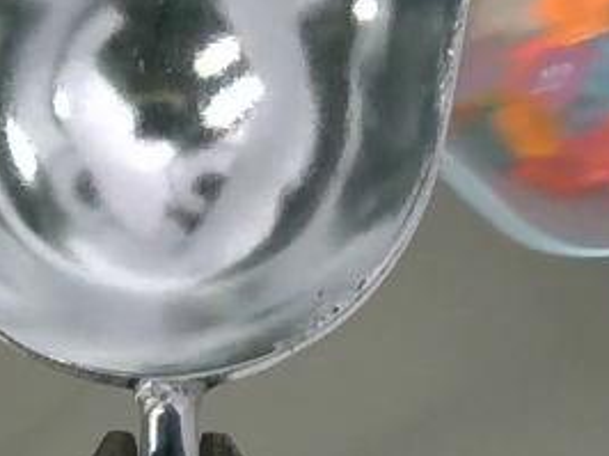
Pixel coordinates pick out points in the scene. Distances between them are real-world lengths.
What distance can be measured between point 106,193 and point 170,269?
11 millimetres

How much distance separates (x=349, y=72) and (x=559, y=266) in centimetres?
21.9

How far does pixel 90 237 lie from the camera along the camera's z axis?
10.0 cm

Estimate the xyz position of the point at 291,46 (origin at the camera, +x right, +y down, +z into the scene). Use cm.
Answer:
(-0.2, -1.9, 10.1)

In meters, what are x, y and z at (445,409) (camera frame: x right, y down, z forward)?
(0.052, 0.068, 0.340)

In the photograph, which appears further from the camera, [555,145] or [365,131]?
[555,145]

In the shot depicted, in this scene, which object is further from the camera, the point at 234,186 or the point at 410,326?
the point at 410,326

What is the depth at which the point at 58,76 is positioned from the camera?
9.5cm

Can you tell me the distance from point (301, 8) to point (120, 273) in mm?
35

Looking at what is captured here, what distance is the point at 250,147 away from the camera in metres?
0.102

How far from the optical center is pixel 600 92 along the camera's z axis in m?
0.253

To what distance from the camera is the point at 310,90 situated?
0.103 m

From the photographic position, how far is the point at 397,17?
104 millimetres

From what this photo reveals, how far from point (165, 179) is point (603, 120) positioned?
0.609ft

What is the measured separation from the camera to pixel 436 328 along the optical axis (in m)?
0.318

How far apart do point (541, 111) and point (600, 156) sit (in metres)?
0.024

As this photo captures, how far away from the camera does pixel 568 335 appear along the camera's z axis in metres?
0.322

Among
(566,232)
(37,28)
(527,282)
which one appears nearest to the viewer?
(37,28)

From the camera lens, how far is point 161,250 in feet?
0.334

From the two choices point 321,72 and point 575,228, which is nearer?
point 321,72

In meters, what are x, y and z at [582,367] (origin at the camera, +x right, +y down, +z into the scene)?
(0.099, 0.051, 0.331)

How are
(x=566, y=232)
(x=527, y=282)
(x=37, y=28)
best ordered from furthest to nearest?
(x=527, y=282), (x=566, y=232), (x=37, y=28)
